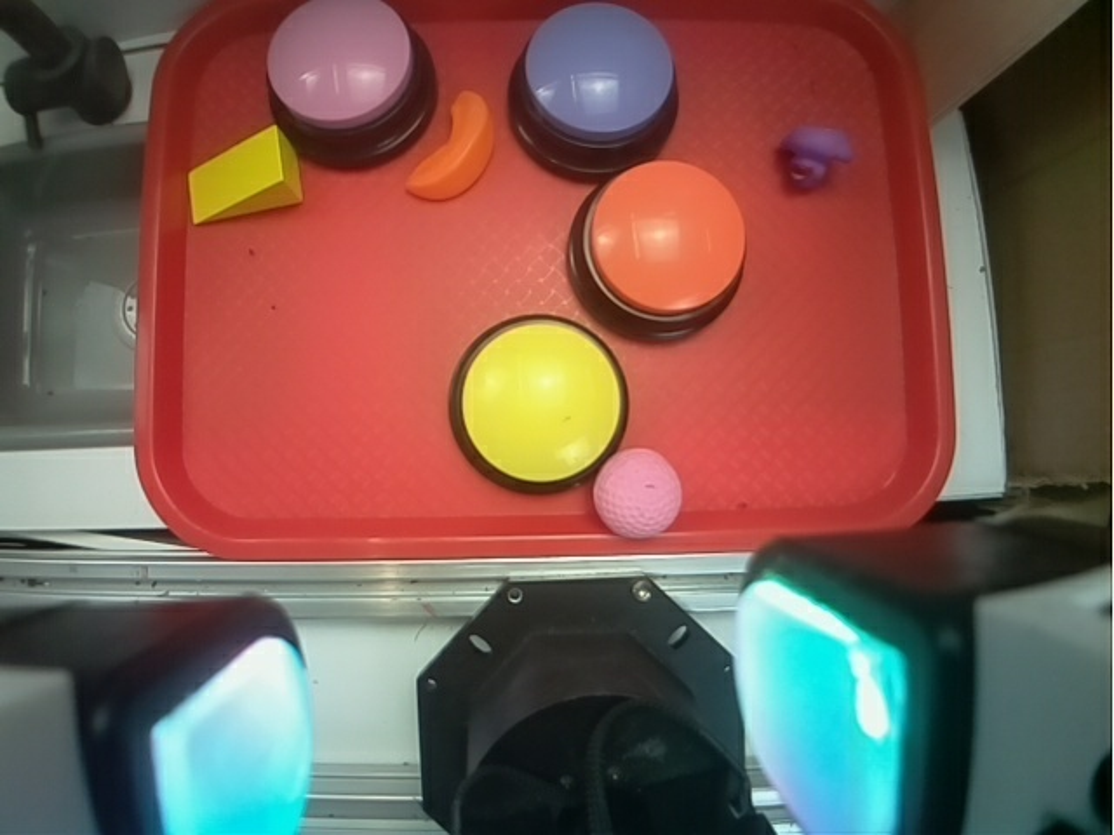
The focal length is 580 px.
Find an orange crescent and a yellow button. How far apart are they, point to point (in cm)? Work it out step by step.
Orange crescent: at (455, 150), depth ~ 27.7 cm
Yellow button: at (540, 402), depth ~ 25.9 cm
Gap in the image plane ~ 13.1 cm
Depth gap = 27.7 - 25.9 = 1.8 cm
Total distance = sqrt(gap in the image plane**2 + depth gap**2) = sqrt(13.1**2 + 1.8**2) = 13.2 cm
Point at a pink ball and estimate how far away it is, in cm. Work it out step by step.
Position in the image: (636, 491)
Edges: (606, 462), (670, 526)
Apparent size = sqrt((670 - 606)**2 + (526 - 462)**2) = 91 px
True size ~ 4.2 cm
Depth = focal length * true size / apparent size = 580 * 4.2 / 91 = 26.8 cm
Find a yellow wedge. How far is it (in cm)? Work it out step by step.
Position in the image: (242, 176)
Edges: (235, 145), (250, 215)
Apparent size = sqrt((250 - 235)**2 + (215 - 145)**2) = 72 px
True size ~ 3.4 cm
Depth = focal length * true size / apparent size = 580 * 3.4 / 72 = 27.4 cm
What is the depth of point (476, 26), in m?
0.293
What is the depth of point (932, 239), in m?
0.288
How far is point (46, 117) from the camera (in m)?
0.296
